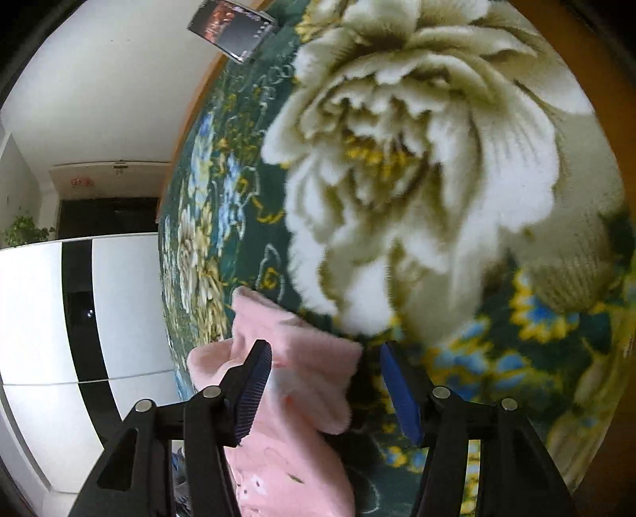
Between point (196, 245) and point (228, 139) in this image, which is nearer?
point (228, 139)

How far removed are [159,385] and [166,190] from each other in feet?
4.596

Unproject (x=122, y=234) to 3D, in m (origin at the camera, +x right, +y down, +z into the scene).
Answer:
(-1.478, -0.337, 1.331)

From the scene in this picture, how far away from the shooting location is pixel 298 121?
0.153 metres

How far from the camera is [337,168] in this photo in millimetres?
133

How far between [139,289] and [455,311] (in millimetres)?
1891

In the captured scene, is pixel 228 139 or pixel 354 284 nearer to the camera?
pixel 354 284

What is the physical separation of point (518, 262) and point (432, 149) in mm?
61

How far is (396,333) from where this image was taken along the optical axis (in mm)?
117

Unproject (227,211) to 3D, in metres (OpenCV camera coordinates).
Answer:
(-0.113, -0.083, 0.270)

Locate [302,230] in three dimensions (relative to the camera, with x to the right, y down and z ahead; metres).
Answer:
(-0.013, -0.034, 0.161)

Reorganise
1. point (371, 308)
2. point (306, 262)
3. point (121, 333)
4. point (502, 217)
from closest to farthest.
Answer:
point (502, 217) → point (371, 308) → point (306, 262) → point (121, 333)

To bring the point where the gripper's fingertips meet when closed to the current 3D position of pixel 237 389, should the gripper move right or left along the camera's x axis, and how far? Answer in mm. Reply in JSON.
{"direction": "left", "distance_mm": 32}

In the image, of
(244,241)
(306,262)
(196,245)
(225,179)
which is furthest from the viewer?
(196,245)

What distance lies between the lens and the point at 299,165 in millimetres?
157

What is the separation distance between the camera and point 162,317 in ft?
4.907

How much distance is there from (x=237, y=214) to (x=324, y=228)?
14.2 centimetres

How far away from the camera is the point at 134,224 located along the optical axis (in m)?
2.502

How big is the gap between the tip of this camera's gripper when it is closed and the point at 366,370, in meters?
0.030

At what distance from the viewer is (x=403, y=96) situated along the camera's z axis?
0.094 meters

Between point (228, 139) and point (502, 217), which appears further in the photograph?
point (228, 139)

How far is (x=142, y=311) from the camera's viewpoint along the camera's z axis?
1.399 metres

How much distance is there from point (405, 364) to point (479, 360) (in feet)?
0.112

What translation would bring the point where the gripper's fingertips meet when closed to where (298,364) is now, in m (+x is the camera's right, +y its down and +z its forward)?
(-0.015, 0.012, 0.008)

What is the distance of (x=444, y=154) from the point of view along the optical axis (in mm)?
88

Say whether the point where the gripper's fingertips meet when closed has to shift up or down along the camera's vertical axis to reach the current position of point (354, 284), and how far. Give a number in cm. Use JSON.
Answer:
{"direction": "up", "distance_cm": 3.4}

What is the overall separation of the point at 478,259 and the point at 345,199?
0.079m
